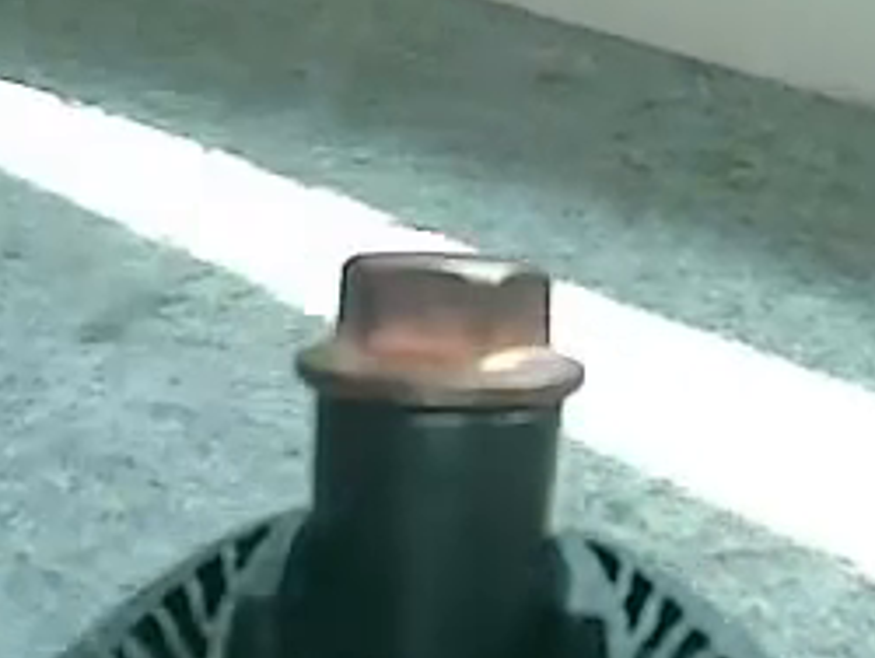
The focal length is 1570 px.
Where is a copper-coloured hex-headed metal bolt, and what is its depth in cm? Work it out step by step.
Location: (446, 330)
Edges: (441, 253), (441, 407)
Span in pixels = 407 − 253 = 154 px
Actual span ≈ 1.2 cm
Distance = focal length × actual span ÷ span in pixels = 1570 × 1.2 ÷ 154 = 12.2 cm
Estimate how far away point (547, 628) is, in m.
0.118
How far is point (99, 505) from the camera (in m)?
0.318
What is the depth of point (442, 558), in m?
0.113
